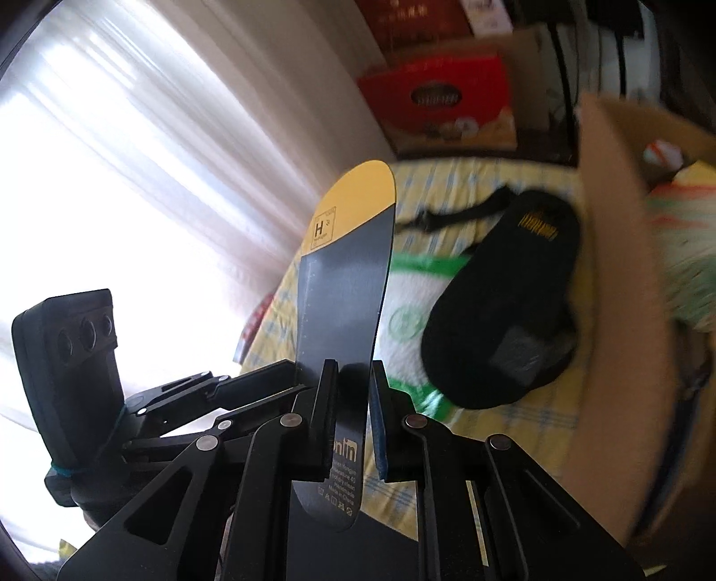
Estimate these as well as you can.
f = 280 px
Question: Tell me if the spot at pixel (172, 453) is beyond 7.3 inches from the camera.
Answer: no

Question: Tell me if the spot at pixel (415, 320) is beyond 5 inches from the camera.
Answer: yes

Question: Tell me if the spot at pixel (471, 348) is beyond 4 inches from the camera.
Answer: yes

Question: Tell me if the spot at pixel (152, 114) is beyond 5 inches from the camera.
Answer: yes

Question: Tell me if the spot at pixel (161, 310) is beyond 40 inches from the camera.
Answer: no

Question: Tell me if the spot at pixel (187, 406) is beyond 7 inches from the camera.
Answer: no

